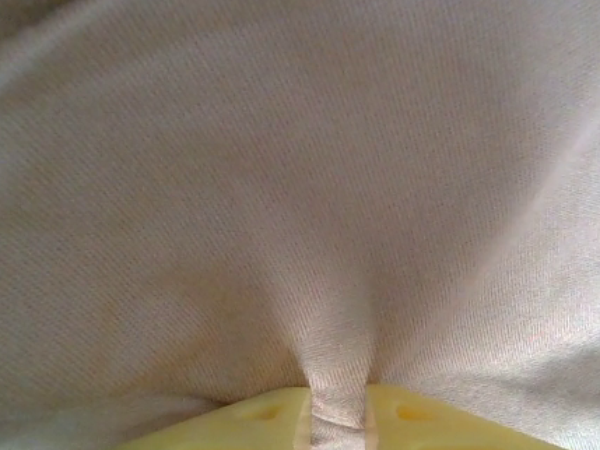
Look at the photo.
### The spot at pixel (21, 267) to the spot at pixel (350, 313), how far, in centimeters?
About 4.3cm.

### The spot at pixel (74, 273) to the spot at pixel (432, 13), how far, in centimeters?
About 5.1cm.

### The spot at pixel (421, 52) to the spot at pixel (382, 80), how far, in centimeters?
About 0.6cm.

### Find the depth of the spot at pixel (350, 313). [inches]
Approximately 3.1in.

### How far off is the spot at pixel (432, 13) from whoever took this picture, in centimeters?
The camera is 6.0cm from the spot at pixel (432, 13).

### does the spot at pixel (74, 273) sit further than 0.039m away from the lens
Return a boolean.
True

